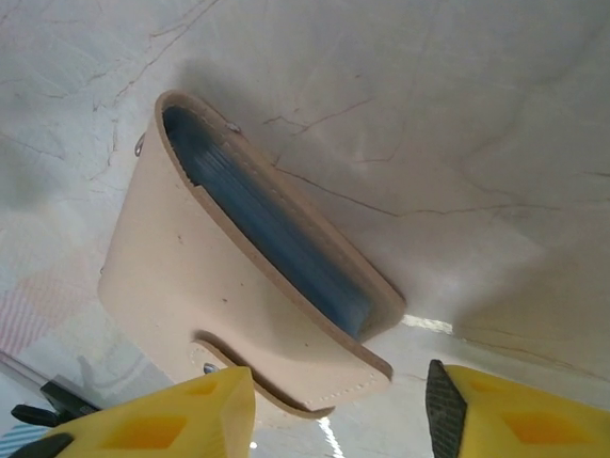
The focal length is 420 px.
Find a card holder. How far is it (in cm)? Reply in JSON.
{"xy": [198, 270], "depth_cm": 10.0}
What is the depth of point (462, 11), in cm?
6.0
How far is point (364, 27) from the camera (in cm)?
6.9
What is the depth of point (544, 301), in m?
0.079
